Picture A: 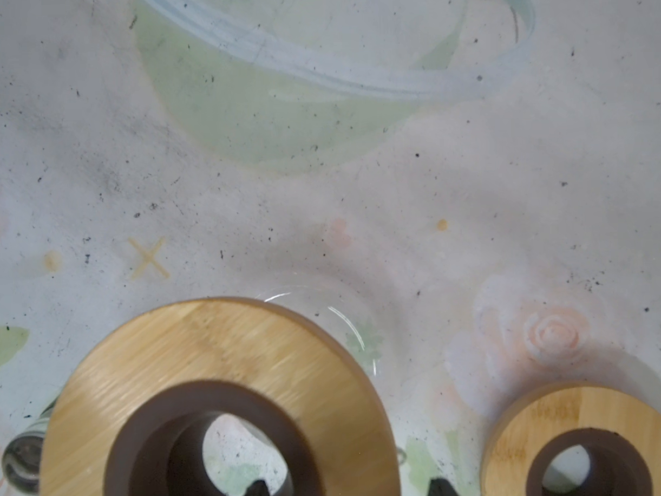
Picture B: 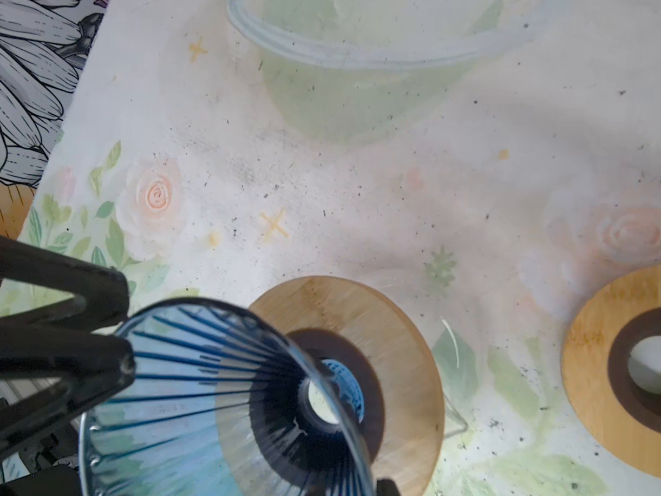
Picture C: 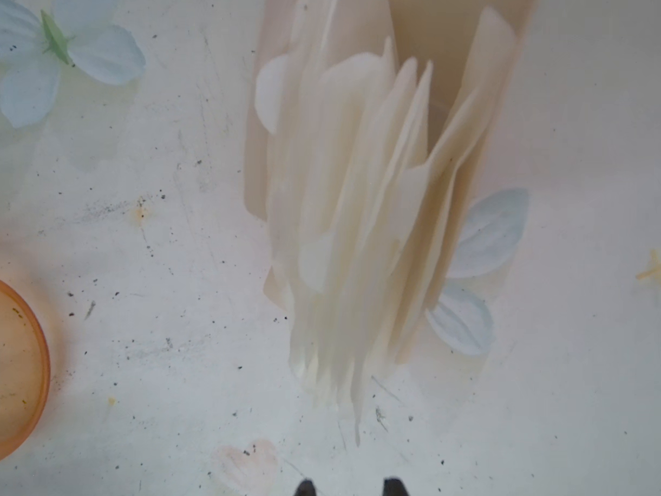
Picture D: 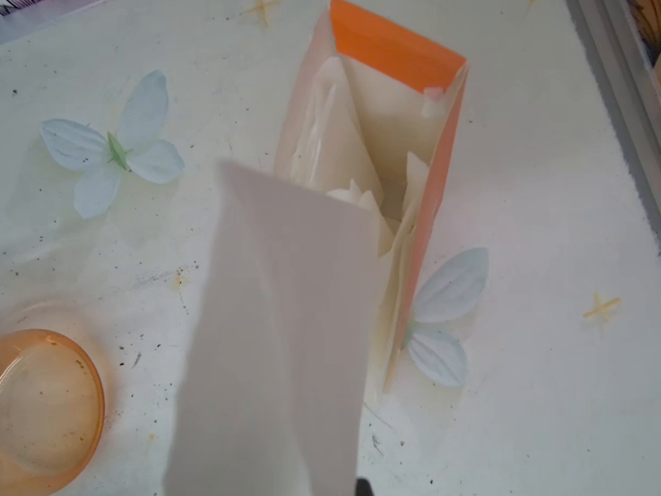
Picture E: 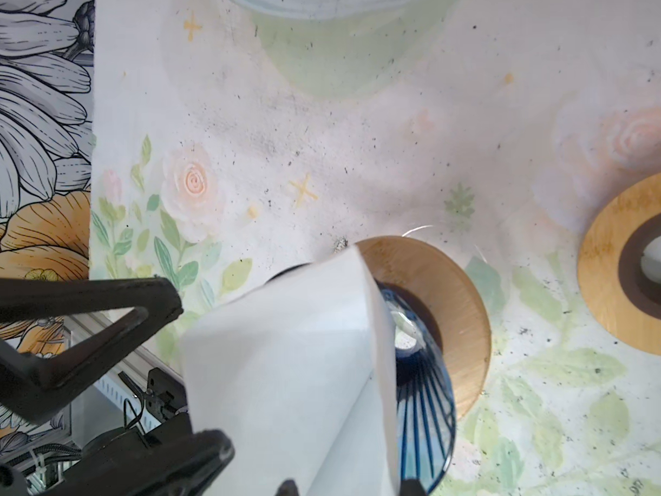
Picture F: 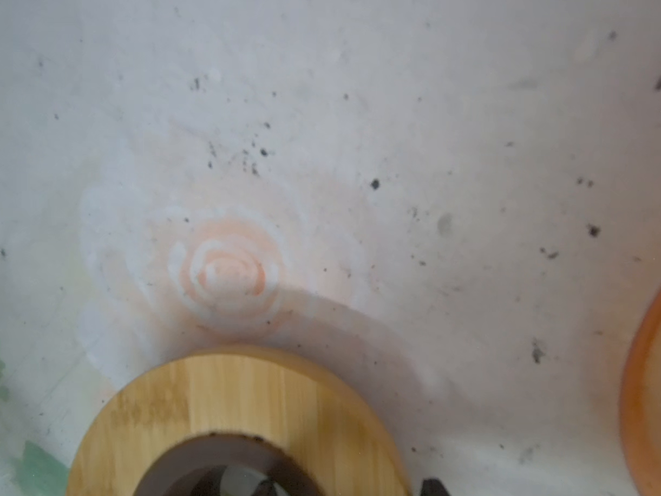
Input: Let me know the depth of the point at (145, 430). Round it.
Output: About 9 centimetres.
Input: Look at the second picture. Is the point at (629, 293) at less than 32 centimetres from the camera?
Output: yes
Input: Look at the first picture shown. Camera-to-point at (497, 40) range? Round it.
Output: Estimated at 21 centimetres.
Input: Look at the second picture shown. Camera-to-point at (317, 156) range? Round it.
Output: Roughly 30 centimetres from the viewpoint.
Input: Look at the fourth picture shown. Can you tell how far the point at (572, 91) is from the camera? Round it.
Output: The camera is 25 centimetres from the point at (572, 91).
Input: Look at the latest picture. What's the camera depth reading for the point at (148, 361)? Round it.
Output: 12 centimetres from the camera.
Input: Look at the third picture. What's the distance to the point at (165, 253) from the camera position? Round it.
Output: Estimated at 21 centimetres.
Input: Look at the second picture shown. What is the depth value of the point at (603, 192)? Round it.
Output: The depth is 21 centimetres.
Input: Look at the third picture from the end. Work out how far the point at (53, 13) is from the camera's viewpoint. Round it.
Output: 33 centimetres from the camera.
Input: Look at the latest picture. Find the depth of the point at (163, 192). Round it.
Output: Close to 11 centimetres.
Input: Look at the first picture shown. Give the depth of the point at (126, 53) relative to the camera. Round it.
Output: I'd estimate 24 centimetres.
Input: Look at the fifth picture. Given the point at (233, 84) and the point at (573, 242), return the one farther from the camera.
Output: The point at (233, 84) is deeper.
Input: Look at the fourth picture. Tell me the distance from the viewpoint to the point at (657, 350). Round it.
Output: The depth is 21 centimetres.
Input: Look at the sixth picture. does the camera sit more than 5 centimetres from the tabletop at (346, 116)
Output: yes
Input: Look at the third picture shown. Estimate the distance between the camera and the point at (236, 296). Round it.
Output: I'd estimate 21 centimetres.
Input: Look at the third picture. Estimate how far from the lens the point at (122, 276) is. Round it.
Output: About 21 centimetres from the camera.
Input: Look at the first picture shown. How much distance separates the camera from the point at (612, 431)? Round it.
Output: 16 centimetres, roughly.
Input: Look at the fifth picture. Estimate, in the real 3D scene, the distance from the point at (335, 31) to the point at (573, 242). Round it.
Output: It's about 23 centimetres.
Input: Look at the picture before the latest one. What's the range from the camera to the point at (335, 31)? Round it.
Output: Looks like 31 centimetres.
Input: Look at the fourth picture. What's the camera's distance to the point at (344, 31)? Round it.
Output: 14 centimetres or so.
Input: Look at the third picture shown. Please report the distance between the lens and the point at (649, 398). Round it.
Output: Depth: 18 centimetres.
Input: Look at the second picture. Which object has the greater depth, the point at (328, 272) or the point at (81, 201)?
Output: That's the point at (81, 201).
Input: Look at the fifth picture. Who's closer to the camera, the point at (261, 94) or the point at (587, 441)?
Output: The point at (587, 441) is closest.
